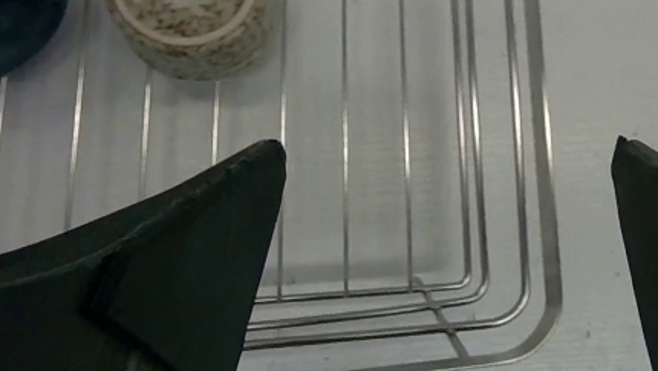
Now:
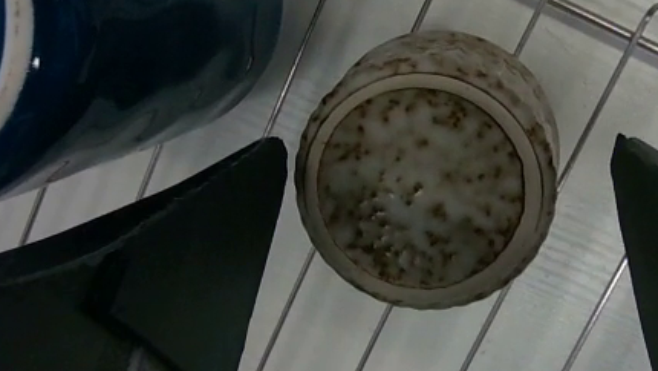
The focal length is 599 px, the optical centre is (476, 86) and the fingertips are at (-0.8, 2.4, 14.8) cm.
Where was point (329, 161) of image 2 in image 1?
out of view
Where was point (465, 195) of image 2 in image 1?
out of view
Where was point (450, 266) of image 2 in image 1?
[222, 16]
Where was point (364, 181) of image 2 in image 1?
out of view
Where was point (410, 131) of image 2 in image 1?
out of view
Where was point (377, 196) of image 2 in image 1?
out of view
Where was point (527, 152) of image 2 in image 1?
out of view
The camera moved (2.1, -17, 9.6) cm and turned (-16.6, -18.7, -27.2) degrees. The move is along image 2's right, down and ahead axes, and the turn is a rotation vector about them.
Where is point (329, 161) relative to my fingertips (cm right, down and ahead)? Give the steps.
Match in image 1: out of view, so can't triangulate
Depth by eye ≈ 14.4 cm
Right of the camera = (x − centre x) × depth / focal length = (329 − 476) × 14.4 / 599 = -3.5 cm
Down from the camera = (y − centre y) × depth / focal length = (161 − 86) × 14.4 / 599 = 1.8 cm
From the fingertips = (right, down, depth) − fingertips = (-3.5, 1.8, 14.4) − (-0.8, 2.4, 14.8) = (-2.7, -0.6, -0.4) cm
Would the fingertips close on that exact spot? maybe
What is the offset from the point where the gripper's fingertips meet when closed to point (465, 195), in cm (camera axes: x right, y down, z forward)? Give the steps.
Match in image 1: out of view, so can't triangulate
Depth by eye ≈ 14.5 cm
Right of the camera = (x − centre x) × depth / focal length = (465 − 476) × 14.5 / 599 = -0.3 cm
Down from the camera = (y − centre y) × depth / focal length = (195 − 86) × 14.5 / 599 = 2.6 cm
From the fingertips = (right, down, depth) − fingertips = (-0.3, 2.6, 14.5) − (-0.8, 2.4, 14.8) = (0.5, 0.2, -0.3) cm
Would the fingertips close on that exact spot? yes
